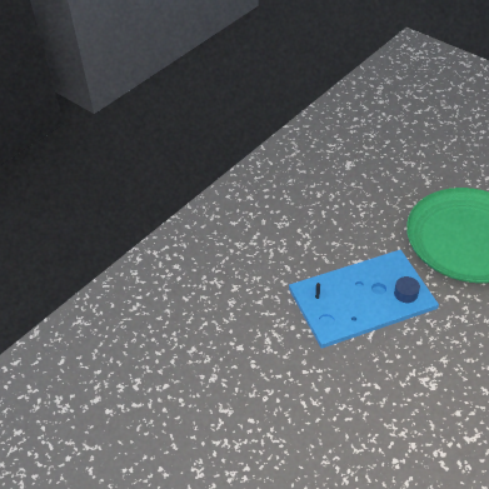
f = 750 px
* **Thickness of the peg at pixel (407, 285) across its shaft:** 34mm
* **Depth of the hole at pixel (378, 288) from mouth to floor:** 8mm
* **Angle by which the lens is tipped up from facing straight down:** 43°
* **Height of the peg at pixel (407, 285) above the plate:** 17mm
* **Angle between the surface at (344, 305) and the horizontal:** 0°
